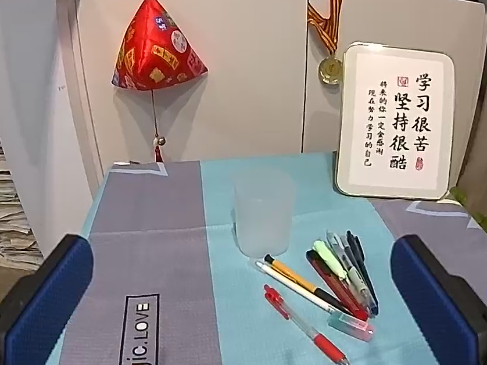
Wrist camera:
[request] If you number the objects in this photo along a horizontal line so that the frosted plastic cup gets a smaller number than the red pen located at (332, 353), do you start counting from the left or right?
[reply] left
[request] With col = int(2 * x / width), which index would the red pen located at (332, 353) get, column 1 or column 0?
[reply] column 1
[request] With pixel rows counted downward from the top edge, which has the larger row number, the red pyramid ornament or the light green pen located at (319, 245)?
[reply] the light green pen
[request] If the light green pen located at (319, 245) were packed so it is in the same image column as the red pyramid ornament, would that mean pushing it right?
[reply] no
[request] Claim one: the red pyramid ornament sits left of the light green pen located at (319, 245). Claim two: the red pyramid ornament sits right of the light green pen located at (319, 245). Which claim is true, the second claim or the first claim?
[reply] the first claim
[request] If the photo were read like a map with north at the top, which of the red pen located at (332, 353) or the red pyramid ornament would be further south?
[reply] the red pen
